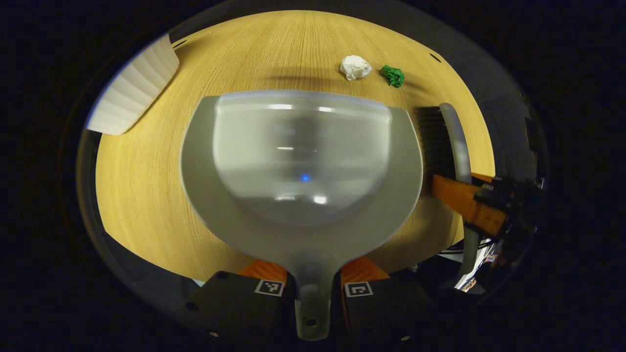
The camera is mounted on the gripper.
Input: Order the surface at (x=424, y=212) and the surface at (x=372, y=198) by distance to the camera: which is closest?
Output: surface at (x=372, y=198)
Input: Order the surface at (x=220, y=277) and the dustpan at (x=301, y=165) by distance to the camera: which is closest?
Output: surface at (x=220, y=277)
Input: Order the surface at (x=372, y=254) and the surface at (x=291, y=154) by distance to the camera: which is closest?
Output: surface at (x=291, y=154)
Input: Order the surface at (x=350, y=261) and the surface at (x=387, y=134) by distance to the camera: which is closest?
Output: surface at (x=350, y=261)
Input: Can you estimate how far the surface at (x=387, y=134) is from the dustpan at (x=301, y=165)? In cm, please. Leave out the unit.
Output: 9.4
